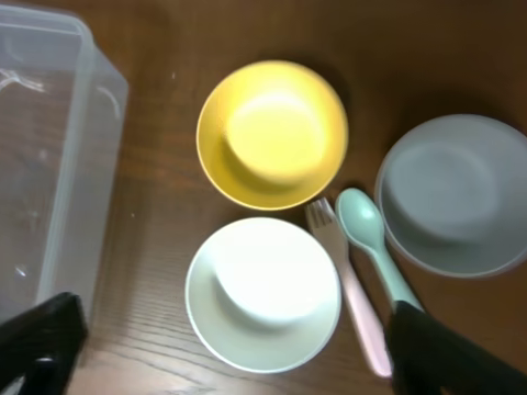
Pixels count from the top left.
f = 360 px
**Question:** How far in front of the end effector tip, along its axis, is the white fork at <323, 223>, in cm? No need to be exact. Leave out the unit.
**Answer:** 21

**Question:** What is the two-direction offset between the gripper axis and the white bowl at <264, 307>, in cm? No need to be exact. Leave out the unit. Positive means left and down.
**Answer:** -3, 15

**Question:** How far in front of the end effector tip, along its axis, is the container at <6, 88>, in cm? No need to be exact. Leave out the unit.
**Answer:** 31

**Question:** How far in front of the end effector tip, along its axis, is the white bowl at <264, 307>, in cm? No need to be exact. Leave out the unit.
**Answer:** 18

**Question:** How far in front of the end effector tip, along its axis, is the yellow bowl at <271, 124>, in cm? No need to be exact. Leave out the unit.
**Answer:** 25

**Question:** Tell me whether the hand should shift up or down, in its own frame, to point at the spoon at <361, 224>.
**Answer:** down

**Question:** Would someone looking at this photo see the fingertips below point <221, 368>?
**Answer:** no

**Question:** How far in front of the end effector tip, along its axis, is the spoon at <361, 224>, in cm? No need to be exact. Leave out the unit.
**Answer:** 20

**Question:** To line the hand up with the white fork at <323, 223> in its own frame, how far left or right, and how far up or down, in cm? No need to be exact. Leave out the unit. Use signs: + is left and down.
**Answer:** -8, 8

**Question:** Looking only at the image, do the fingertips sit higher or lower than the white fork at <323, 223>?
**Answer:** lower

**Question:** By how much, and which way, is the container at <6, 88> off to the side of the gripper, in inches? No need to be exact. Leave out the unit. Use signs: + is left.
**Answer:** 9

